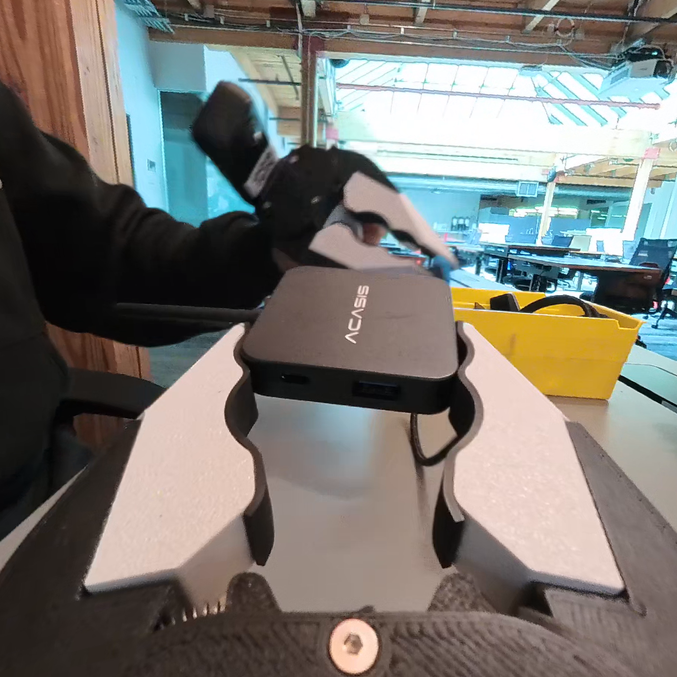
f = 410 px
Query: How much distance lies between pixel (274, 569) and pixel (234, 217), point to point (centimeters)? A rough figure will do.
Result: 33 cm
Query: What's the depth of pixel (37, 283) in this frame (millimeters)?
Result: 431 mm
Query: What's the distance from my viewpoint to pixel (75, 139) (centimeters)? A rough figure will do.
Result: 82 cm
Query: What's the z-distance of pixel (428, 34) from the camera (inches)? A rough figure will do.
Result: 190 in
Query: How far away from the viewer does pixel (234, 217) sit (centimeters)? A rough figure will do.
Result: 42 cm
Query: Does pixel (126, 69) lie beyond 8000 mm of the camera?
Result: no
